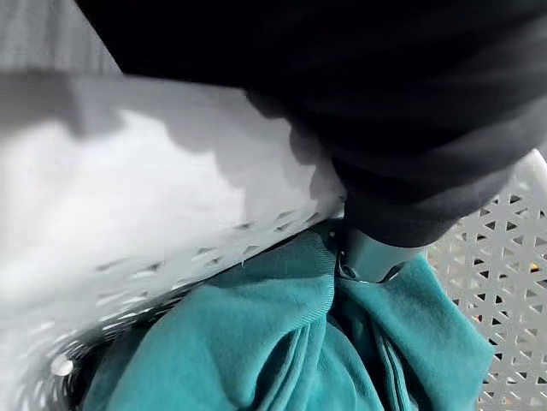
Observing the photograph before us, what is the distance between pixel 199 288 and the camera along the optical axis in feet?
0.28

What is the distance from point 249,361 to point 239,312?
1.4 centimetres

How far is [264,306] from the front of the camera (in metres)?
0.08

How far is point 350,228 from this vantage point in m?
0.08

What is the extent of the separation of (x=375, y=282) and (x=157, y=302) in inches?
3.07

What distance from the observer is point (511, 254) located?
156mm

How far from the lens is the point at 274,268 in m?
0.09

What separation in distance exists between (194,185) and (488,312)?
0.641ft

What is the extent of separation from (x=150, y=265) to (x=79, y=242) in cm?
1.7

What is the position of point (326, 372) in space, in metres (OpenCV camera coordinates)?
(0.017, 0.056, 0.091)

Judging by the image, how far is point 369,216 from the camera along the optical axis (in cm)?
7.0

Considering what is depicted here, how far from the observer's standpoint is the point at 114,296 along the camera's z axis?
63 millimetres

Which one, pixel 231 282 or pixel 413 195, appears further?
pixel 231 282

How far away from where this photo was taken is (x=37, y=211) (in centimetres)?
3.8

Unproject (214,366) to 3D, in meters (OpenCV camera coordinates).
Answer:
(-0.019, 0.045, 0.077)

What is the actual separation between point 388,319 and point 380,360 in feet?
0.05

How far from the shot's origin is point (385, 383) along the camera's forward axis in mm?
97

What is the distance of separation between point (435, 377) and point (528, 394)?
118mm

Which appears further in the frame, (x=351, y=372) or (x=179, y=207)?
(x=351, y=372)

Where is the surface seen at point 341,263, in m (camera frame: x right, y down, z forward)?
(0.022, 0.018, 0.095)

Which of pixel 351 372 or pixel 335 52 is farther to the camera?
pixel 351 372
